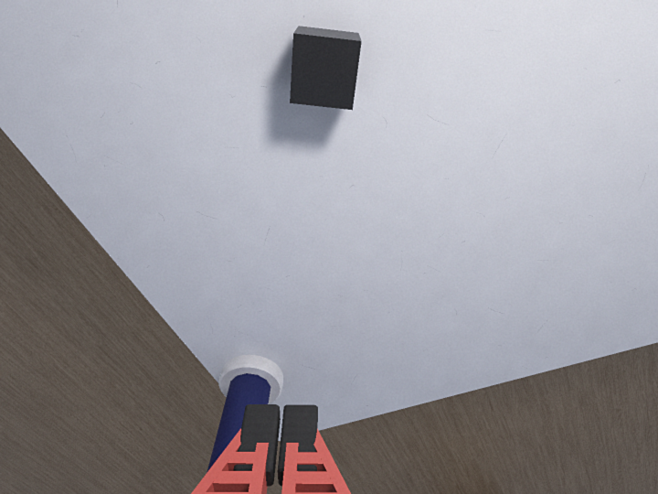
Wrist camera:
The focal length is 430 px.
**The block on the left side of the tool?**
No

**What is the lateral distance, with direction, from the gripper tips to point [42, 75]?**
About 10.0 inches to the left, I think.

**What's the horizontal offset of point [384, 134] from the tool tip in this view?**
Something like 2.8 inches to the right.

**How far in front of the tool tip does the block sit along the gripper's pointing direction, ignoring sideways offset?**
Looks like 11.6 inches.

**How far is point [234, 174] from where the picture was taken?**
18.0 inches or so.

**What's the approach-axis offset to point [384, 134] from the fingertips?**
Something like 13.7 inches.

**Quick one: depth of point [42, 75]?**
Approximately 16.0 inches.

